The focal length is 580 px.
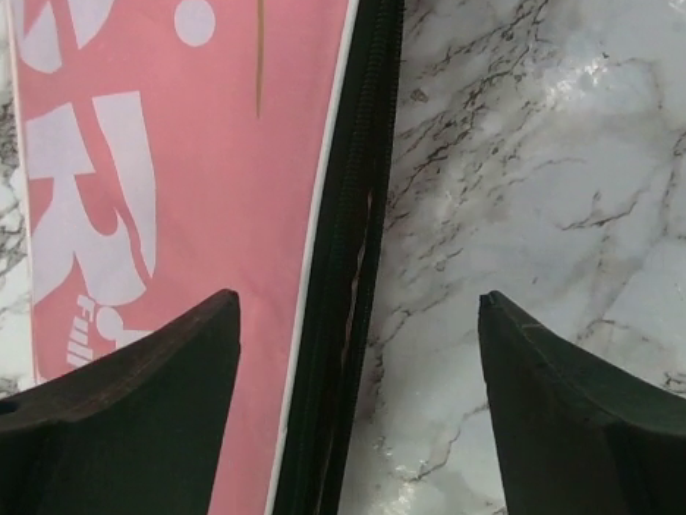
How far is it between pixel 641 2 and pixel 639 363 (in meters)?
0.14

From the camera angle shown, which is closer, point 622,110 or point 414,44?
point 622,110

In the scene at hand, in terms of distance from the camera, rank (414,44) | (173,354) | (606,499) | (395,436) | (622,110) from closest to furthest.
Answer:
(606,499) → (173,354) → (622,110) → (414,44) → (395,436)

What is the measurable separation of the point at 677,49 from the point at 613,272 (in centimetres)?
8.6

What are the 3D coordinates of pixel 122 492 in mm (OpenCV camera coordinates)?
(-32, 34, 86)

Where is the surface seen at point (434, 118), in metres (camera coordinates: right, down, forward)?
(0.037, -0.057, 0.229)

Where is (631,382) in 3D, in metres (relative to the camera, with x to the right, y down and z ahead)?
(0.045, 0.020, 0.088)

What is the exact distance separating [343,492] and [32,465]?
0.21 metres

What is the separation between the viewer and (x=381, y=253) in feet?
0.80

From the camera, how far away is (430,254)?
0.24 metres

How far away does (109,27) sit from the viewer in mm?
221

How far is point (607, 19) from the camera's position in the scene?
0.673ft

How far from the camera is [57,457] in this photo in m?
0.07

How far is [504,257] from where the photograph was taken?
226 mm

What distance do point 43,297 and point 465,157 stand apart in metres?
0.20

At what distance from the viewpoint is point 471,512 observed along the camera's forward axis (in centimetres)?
24.2

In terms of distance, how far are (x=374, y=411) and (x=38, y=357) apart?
0.16 m

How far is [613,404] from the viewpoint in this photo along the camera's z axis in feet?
0.25

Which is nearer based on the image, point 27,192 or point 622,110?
point 622,110

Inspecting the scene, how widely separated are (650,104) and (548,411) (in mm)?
163

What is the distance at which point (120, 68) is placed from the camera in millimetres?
222

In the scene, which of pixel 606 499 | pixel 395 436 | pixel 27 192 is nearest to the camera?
pixel 606 499

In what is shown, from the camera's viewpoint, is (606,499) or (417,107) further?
(417,107)
